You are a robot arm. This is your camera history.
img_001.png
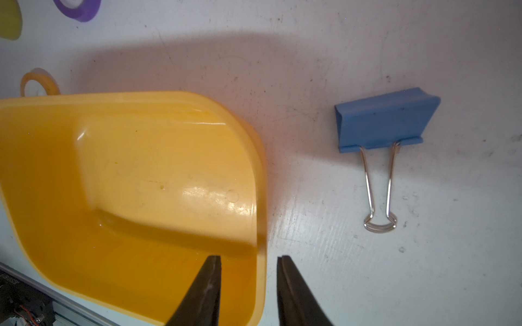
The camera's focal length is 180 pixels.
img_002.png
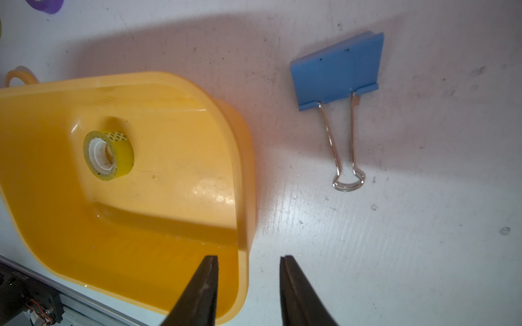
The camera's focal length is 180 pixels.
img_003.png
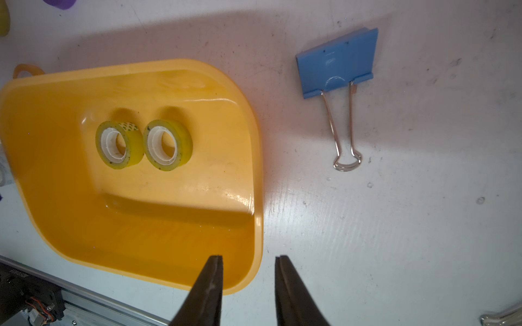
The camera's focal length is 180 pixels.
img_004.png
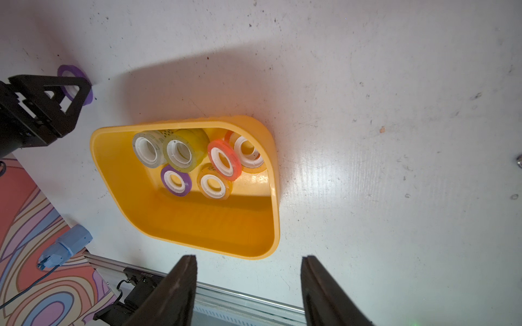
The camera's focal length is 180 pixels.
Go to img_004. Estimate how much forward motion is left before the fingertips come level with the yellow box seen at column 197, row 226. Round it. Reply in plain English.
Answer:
Approximately 6 inches.
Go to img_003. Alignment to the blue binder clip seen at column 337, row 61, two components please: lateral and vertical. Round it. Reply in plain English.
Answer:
The offset is 2 inches right and 4 inches up.
